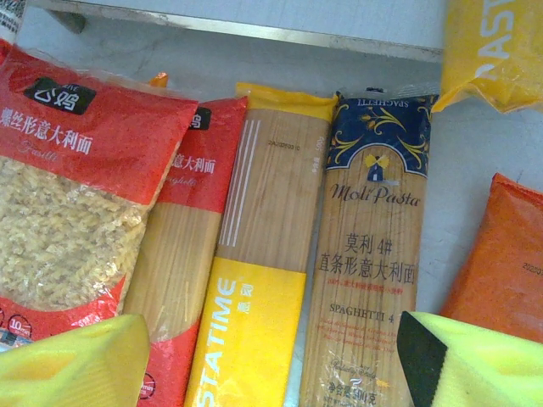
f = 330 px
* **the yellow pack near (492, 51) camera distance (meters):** 0.19
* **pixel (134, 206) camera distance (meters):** 0.25
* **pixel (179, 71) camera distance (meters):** 0.34
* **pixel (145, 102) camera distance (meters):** 0.25
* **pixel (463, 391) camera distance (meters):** 0.06
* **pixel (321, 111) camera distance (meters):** 0.28
